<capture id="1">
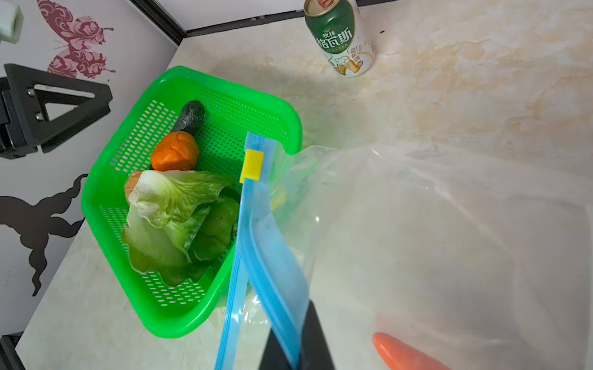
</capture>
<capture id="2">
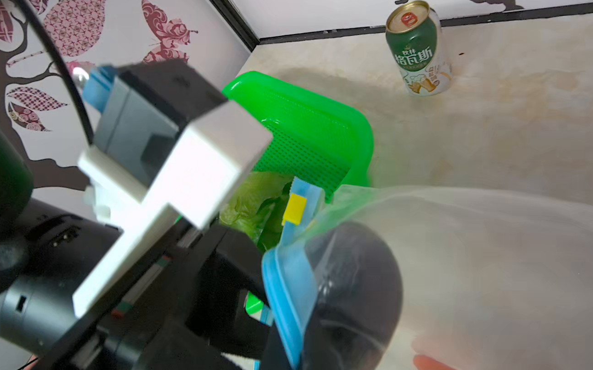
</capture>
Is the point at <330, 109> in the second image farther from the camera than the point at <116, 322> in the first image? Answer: No.
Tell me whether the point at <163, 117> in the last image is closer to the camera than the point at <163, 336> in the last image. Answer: Yes.
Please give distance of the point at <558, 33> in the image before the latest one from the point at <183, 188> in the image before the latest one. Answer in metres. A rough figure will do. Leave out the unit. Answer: 0.46
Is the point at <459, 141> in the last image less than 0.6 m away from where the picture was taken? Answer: Yes.
